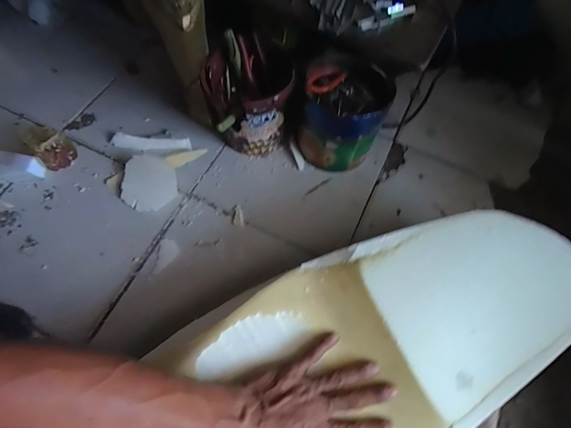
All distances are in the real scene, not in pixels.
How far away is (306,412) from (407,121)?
56.6 cm

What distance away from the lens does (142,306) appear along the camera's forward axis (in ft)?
1.72

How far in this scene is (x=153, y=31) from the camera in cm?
69.4

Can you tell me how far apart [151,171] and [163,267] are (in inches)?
6.72

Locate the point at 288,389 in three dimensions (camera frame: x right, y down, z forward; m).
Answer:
(0.003, 0.194, 0.365)

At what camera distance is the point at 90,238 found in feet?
1.83

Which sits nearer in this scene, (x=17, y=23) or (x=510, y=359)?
(x=510, y=359)

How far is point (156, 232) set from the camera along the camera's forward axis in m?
0.57

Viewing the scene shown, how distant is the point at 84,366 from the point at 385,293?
0.33 metres

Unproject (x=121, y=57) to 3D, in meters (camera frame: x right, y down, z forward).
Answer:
(-0.360, -0.344, 0.727)

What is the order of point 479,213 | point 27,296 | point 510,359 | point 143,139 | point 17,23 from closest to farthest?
point 510,359 < point 479,213 < point 27,296 < point 143,139 < point 17,23

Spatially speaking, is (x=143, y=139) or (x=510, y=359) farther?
(x=143, y=139)

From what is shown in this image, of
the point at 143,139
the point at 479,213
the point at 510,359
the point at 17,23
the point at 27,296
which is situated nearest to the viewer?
the point at 510,359

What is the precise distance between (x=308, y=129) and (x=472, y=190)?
1.105 feet

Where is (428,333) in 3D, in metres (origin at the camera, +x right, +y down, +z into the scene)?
(0.177, 0.148, 0.408)

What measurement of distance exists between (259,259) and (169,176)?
0.710 feet

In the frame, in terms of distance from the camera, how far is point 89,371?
246 mm

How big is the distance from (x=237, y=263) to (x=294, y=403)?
0.25 meters

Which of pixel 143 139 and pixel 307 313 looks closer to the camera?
pixel 307 313

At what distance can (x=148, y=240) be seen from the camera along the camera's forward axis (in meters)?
0.56

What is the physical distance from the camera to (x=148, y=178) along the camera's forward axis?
585 mm

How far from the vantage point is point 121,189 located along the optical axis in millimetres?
589

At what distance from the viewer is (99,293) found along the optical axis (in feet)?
1.71
